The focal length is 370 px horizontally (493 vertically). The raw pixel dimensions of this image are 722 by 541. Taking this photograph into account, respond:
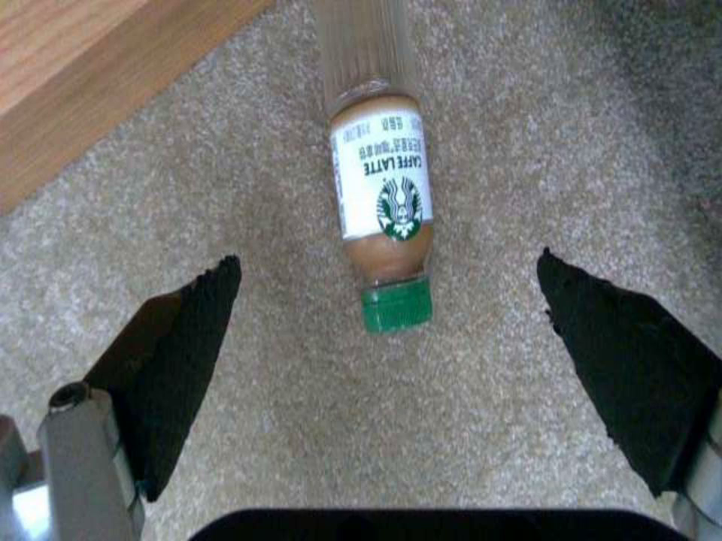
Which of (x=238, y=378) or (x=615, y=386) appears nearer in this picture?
(x=615, y=386)

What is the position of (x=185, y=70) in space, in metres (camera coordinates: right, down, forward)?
(-0.117, -0.102, 0.245)

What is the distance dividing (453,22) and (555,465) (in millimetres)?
224

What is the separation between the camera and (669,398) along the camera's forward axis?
0.074m

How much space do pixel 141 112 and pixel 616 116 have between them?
1.020 feet

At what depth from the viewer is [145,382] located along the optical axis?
0.260ft

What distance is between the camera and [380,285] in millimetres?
197

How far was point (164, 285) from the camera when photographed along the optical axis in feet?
0.811

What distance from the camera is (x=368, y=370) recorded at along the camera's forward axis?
9.45 inches

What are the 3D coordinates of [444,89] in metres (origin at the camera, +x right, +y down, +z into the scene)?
(0.055, -0.089, 0.237)

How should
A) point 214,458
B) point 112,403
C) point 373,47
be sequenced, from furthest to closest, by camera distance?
point 214,458, point 373,47, point 112,403

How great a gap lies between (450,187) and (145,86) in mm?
202

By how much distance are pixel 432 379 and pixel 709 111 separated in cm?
21.2

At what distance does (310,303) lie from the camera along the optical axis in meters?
0.242

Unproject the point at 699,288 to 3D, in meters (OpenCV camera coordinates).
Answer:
(0.211, 0.008, 0.226)

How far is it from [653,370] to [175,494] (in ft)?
0.889

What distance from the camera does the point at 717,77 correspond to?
225 millimetres

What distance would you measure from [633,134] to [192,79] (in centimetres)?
28.8

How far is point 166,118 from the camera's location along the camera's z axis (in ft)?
0.811

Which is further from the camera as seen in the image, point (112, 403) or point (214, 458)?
point (214, 458)

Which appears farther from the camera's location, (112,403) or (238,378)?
(238,378)

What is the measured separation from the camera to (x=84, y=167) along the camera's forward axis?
25.0cm

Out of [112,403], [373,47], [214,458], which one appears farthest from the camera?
[214,458]
